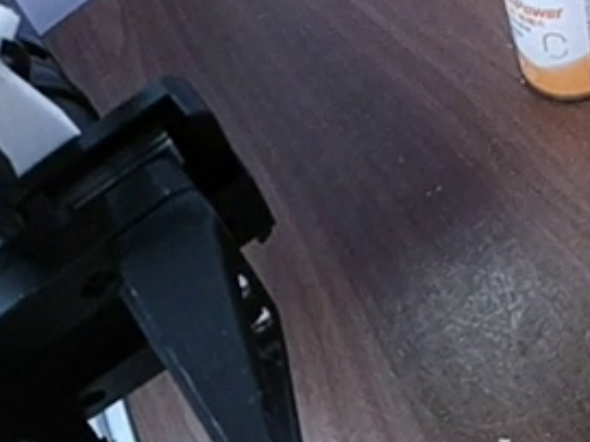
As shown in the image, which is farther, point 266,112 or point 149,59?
point 149,59

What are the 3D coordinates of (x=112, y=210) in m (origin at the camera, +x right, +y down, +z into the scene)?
(-0.035, -0.002, 0.138)

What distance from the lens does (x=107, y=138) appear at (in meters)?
0.144

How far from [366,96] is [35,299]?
0.312 metres

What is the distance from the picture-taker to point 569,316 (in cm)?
30.5

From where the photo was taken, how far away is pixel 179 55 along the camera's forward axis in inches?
20.31

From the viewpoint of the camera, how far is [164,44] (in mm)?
531

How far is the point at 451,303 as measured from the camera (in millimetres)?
331

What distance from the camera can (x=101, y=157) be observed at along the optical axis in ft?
0.480

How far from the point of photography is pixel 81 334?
0.503ft

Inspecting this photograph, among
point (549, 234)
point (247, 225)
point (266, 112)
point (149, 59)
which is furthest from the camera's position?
point (149, 59)

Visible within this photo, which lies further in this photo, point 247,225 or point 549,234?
point 549,234

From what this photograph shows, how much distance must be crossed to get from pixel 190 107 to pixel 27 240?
4.2cm

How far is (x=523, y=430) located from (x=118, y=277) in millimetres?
207

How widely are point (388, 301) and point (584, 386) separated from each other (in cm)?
10.1

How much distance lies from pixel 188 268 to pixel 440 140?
0.273m

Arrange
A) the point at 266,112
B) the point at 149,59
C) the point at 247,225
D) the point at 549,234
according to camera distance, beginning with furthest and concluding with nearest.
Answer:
the point at 149,59
the point at 266,112
the point at 549,234
the point at 247,225

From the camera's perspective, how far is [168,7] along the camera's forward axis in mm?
556

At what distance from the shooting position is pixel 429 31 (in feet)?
1.409

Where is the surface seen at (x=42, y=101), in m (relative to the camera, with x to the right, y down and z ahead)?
(-0.048, -0.024, 0.137)

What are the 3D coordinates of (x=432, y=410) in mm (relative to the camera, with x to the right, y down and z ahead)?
(60, 79, 307)

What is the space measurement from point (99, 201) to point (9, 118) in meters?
0.024
